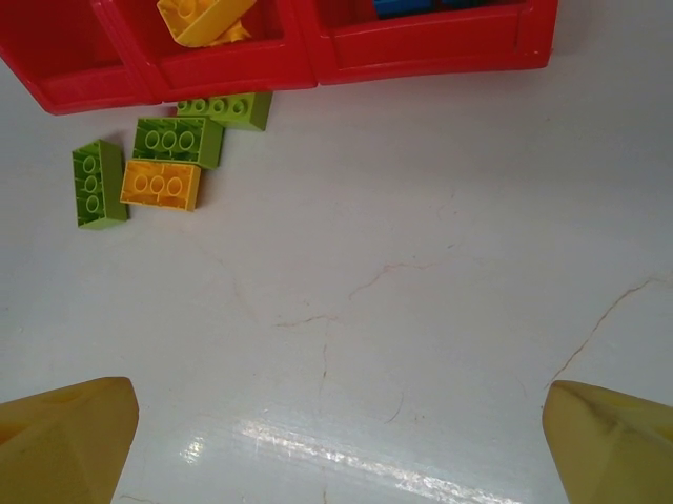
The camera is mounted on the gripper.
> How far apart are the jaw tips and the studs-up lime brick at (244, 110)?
around 21.9 centimeters
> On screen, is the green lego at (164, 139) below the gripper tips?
no
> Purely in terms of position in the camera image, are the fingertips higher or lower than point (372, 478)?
higher
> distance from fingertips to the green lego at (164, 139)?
around 25.6 centimeters
